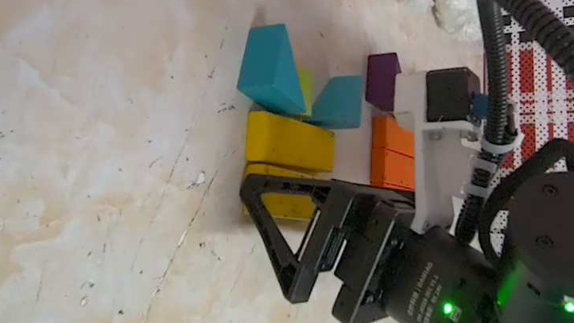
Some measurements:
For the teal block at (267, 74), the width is 38 mm.
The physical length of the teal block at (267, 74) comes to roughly 55 mm.
